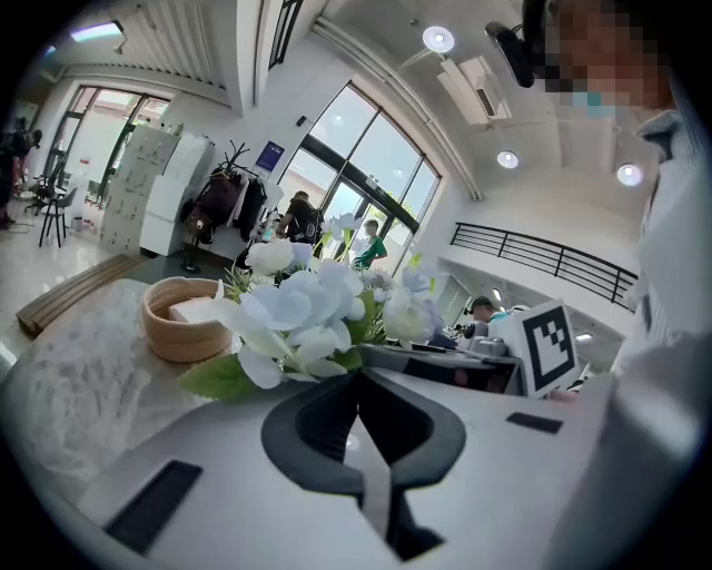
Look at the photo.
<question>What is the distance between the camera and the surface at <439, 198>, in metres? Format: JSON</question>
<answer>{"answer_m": 4.15}</answer>
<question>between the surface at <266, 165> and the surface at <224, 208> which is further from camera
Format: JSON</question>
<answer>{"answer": "surface at <266, 165>"}</answer>
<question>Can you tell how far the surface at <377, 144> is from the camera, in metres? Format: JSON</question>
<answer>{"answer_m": 3.17}</answer>
